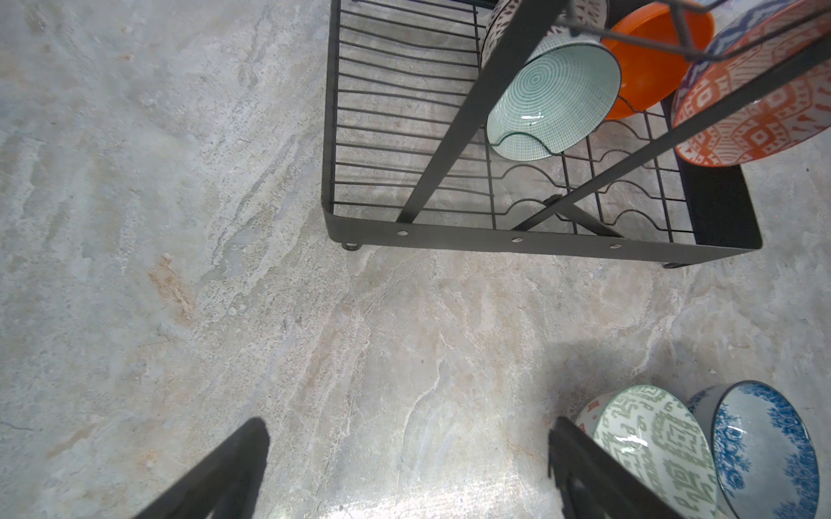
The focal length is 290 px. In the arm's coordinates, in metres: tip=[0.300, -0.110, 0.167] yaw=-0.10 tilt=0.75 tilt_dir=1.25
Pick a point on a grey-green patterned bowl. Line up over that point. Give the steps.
Grey-green patterned bowl: at (558, 100)
Where the gripper would land: (368, 383)
Offset right in the picture ≈ 0.175 m
Offset up in the picture ≈ 0.244 m
Picture right, in the arm's axes = (cos(yaw), sin(yaw)) = (cos(-0.10), sin(-0.10)) = (0.995, -0.100)
Picture up, in the arm's axes = (-sin(yaw), cos(yaw)) = (0.100, 0.995)
Move = offset right × picture right + offset up × picture up = 0.175 × (0.995, -0.100) + 0.244 × (0.100, 0.995) = (0.199, 0.225) m
Goal = tip + move = (0.300, -0.110) + (0.199, 0.225) = (0.499, 0.115) m
Distance to move = √(0.199² + 0.225²) = 0.300 m
Lined up to begin with (within 0.02 m)? 0.300 ≥ 0.02, so no
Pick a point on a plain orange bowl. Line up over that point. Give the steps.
Plain orange bowl: at (647, 22)
Where the gripper would land: (368, 383)
Offset right in the picture ≈ 0.252 m
Offset up in the picture ≈ 0.307 m
Picture right, in the arm's axes = (cos(yaw), sin(yaw)) = (cos(-0.10), sin(-0.10)) = (0.995, -0.100)
Picture up, in the arm's axes = (-sin(yaw), cos(yaw)) = (0.100, 0.995)
Move = offset right × picture right + offset up × picture up = 0.252 × (0.995, -0.100) + 0.307 × (0.100, 0.995) = (0.281, 0.280) m
Goal = tip + move = (0.300, -0.110) + (0.281, 0.280) = (0.581, 0.170) m
Distance to move = √(0.281² + 0.280²) = 0.397 m
Lined up to begin with (within 0.02 m)? 0.397 ≥ 0.02, so no
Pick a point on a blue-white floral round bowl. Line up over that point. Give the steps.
Blue-white floral round bowl: at (751, 424)
Where the gripper would land: (368, 383)
Offset right in the picture ≈ 0.374 m
Offset up in the picture ≈ -0.045 m
Picture right, in the arm's axes = (cos(yaw), sin(yaw)) = (cos(-0.10), sin(-0.10)) = (0.995, -0.100)
Picture up, in the arm's axes = (-sin(yaw), cos(yaw)) = (0.100, 0.995)
Move = offset right × picture right + offset up × picture up = 0.374 × (0.995, -0.100) + (-0.045) × (0.100, 0.995) = (0.368, -0.082) m
Goal = tip + move = (0.300, -0.110) + (0.368, -0.082) = (0.668, -0.192) m
Distance to move = √(0.368² + (-0.082)²) = 0.377 m
Lined up to begin with (within 0.02 m)? 0.377 ≥ 0.02, so no
